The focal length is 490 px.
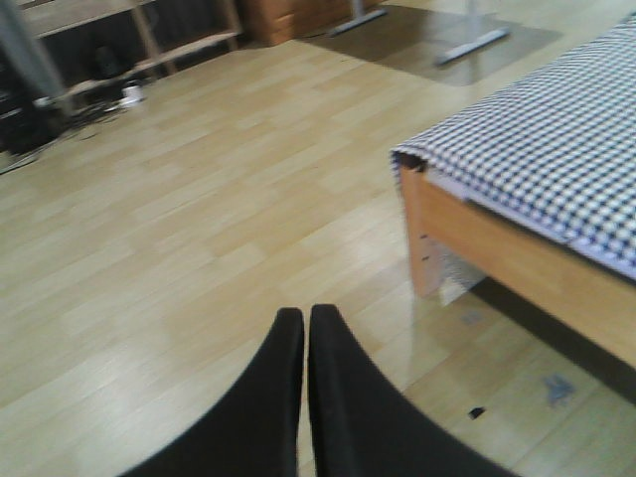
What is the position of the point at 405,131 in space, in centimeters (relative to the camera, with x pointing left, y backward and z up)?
(-42.3, -210.1, 36.6)

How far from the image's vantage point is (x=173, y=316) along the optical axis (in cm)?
146.7

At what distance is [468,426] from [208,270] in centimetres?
90.9

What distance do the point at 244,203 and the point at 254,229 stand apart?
18.8 centimetres

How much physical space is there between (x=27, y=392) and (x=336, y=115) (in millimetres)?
1654

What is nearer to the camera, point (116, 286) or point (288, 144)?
point (116, 286)

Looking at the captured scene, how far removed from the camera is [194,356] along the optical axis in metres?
1.329

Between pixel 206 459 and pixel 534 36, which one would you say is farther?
pixel 534 36

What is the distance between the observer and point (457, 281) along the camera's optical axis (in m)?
1.364

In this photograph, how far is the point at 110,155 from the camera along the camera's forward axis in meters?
2.477

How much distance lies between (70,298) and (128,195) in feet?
1.979

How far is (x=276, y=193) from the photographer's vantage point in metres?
1.904

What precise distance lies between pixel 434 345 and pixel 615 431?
39.5cm

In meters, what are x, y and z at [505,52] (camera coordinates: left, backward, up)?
(-1.033, -2.581, 0.860)

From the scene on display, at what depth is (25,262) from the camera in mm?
1850

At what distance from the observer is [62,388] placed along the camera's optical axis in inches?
52.29

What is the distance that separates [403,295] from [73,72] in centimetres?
290.8

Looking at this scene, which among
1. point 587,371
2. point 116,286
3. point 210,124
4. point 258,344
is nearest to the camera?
point 587,371

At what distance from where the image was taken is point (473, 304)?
4.258 feet

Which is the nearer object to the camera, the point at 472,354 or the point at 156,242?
the point at 472,354

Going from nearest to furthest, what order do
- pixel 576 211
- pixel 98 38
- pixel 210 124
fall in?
pixel 576 211
pixel 210 124
pixel 98 38

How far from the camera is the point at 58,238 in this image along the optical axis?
194.6cm

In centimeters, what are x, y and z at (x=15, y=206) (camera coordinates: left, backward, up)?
(130.9, -223.3, 5.0)
